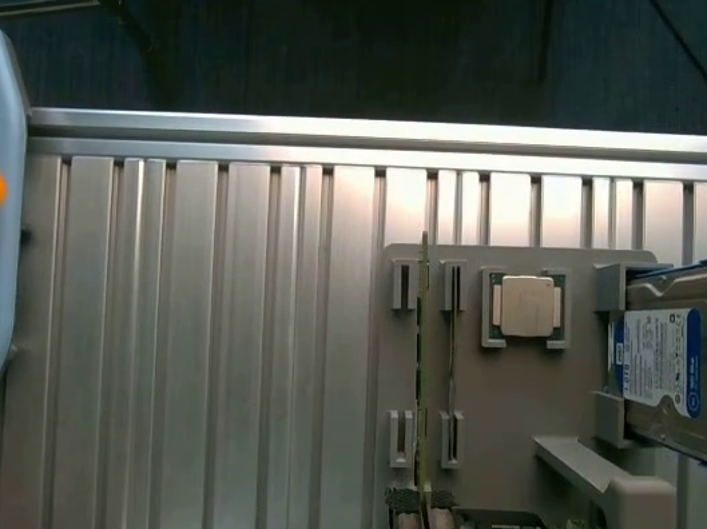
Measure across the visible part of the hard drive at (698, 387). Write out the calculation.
True size ~ 10.3 cm
Edge pixels: (695, 458), (704, 264)
Size in the image = sqrt((704 - 695)**2 + (458 - 264)**2) = 194 px
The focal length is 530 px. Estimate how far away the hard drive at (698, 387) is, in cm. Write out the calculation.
Distance = focal length * true size / size in the image = 530 * 10.3 / 194 = 28.1 cm
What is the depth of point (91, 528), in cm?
38.6
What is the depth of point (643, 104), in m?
1.290
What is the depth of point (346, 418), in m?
0.392
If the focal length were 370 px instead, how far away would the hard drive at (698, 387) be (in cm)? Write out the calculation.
Distance = focal length * true size / size in the image = 370 * 10.3 / 194 = 19.6 cm
